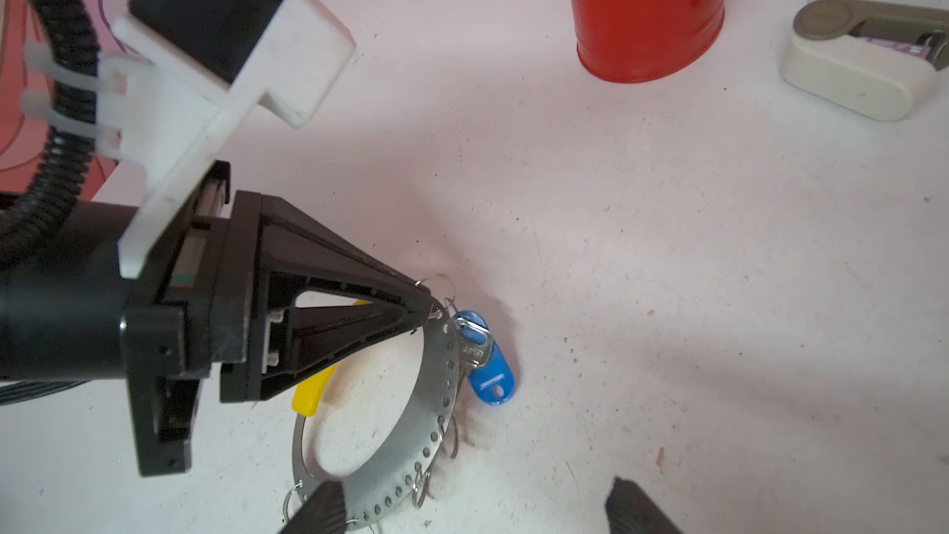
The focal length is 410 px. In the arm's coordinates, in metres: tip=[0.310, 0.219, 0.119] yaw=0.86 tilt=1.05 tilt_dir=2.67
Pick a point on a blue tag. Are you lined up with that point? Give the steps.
Blue tag: at (491, 379)
Where the gripper would land if lowered vertically: (558, 515)
Error right in the image ~ -0.026 m
Error up in the image ~ 0.056 m
Image right, in the arm's axes = (cos(yaw), sin(yaw)) = (cos(0.86), sin(0.86)) = (0.652, 0.758)
Image up, in the arm's axes = (-sin(yaw), cos(yaw)) = (-0.758, 0.652)
Move = error right * image right + error up * image up = -0.026 * (0.652, 0.758) + 0.056 * (-0.758, 0.652) = (-0.059, 0.017) m
Goal = tip + move = (0.310, 0.219) + (-0.059, 0.017) = (0.251, 0.236) m
Length of the move = sqrt((-0.059)**2 + 0.017**2) = 0.061 m
Lined up (within 0.02 m)? 0.061 >= 0.02, so no
